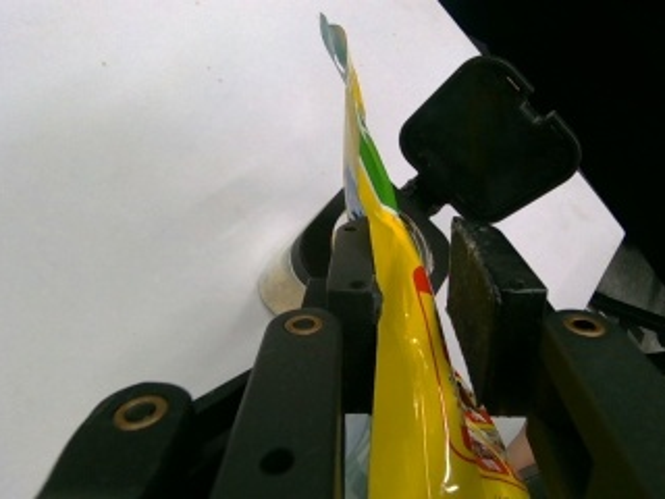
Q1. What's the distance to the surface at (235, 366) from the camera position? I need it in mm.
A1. 265

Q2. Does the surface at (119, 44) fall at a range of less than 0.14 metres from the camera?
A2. No

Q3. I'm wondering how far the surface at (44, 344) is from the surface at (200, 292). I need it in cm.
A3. 7.8

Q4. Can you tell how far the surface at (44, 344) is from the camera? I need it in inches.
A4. 9.2

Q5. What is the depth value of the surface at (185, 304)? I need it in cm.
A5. 26.4

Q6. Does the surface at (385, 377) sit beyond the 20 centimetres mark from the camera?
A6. No

